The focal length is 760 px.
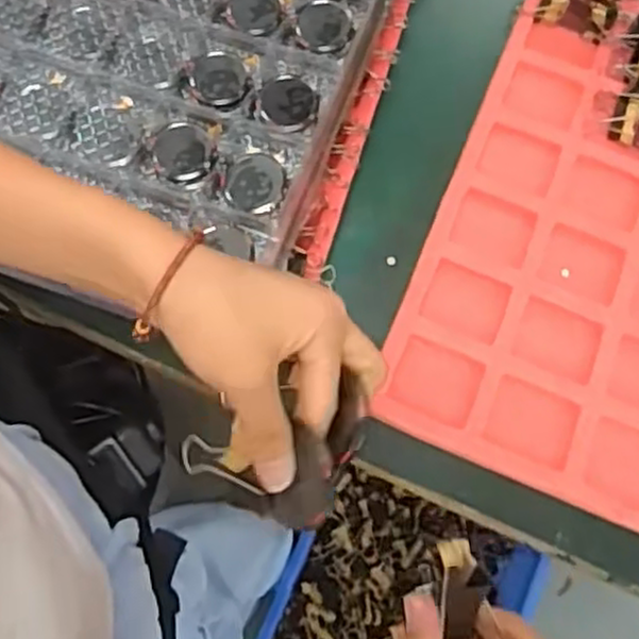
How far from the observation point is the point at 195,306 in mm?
329

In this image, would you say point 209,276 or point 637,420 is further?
point 637,420

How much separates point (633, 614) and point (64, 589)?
117.5cm

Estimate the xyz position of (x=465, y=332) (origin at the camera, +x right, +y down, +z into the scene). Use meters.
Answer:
(0.119, 0.007, 0.618)

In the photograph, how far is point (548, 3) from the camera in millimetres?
660

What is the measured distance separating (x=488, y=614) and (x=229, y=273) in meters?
0.18

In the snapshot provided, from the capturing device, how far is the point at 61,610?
423 mm

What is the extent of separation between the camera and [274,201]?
1.778ft

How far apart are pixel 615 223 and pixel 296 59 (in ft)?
1.00

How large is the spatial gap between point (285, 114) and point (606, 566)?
1.367 feet

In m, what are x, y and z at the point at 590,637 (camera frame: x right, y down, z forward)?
(0.458, 0.519, 1.347)

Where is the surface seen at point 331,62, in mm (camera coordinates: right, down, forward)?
(10, -200, 569)

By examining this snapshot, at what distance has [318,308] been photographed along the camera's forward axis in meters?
0.34

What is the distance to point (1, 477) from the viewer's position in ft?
1.37

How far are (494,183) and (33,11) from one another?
40.2 cm

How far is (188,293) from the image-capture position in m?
0.33

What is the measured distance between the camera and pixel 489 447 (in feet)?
1.95

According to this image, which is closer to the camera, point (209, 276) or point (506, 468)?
point (209, 276)

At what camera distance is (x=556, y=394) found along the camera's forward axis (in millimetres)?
606

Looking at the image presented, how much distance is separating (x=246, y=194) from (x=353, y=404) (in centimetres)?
23.6
